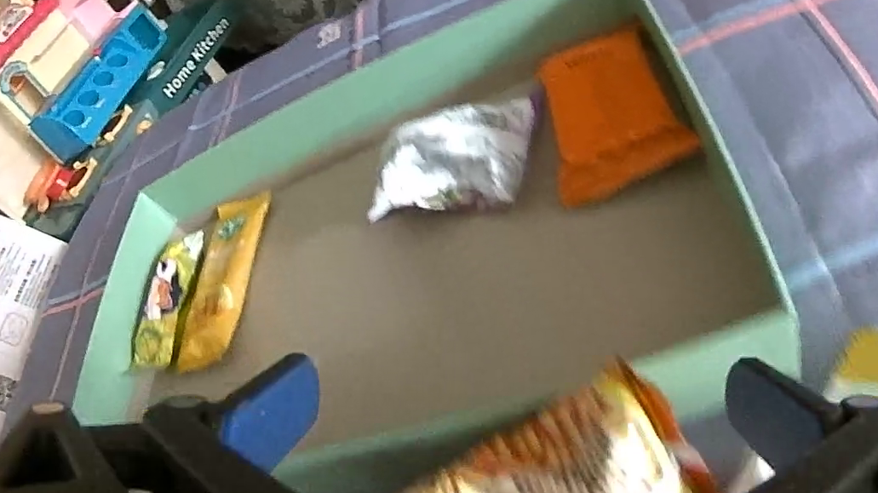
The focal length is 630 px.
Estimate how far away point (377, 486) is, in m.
0.240
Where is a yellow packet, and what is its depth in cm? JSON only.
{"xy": [220, 282], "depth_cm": 36.9}
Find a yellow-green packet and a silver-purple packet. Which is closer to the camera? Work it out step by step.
Yellow-green packet: at (165, 295), depth ~ 37.2 cm
Silver-purple packet: at (455, 163), depth ~ 32.3 cm
Compare the depths: 32.3 < 37.2
Closer to the camera: silver-purple packet
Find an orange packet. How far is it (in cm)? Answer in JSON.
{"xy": [612, 116], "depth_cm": 30.6}
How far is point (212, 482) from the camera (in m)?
0.063
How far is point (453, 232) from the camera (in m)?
0.330
